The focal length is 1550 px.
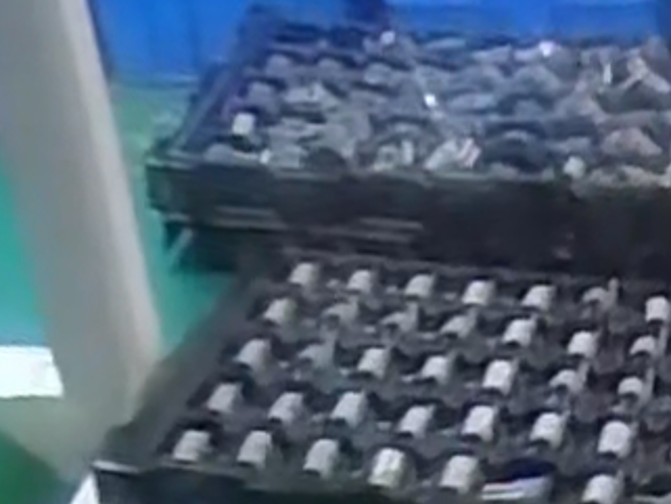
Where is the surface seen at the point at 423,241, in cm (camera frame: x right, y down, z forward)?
(4.9, -0.6, 85.9)

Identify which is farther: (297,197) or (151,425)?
(297,197)

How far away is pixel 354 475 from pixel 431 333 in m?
0.137

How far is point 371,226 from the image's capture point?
86.7 centimetres

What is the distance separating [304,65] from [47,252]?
0.280m

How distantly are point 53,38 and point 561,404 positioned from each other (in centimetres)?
28.6

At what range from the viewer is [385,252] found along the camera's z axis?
86.1cm

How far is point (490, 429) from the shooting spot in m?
0.722

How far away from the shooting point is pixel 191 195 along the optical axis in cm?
89.3

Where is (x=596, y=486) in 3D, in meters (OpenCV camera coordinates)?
(0.115, 0.103, 0.669)

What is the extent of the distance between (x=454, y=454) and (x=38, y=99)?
25.6 centimetres

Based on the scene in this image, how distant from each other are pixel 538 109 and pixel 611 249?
121 millimetres

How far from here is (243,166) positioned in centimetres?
89.0

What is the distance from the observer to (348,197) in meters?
0.870

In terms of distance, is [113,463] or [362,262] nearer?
[113,463]

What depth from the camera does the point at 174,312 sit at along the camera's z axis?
91.5 centimetres

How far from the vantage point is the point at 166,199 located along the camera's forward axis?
0.907m

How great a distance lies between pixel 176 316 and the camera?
914 mm

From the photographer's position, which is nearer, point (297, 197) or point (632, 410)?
point (632, 410)

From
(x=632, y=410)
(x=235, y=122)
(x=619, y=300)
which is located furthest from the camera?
(x=235, y=122)

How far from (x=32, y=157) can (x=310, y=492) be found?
8.70 inches

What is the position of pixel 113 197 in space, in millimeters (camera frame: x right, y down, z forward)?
(-108, -26, 778)

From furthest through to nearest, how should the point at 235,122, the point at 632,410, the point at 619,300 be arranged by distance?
the point at 235,122
the point at 619,300
the point at 632,410
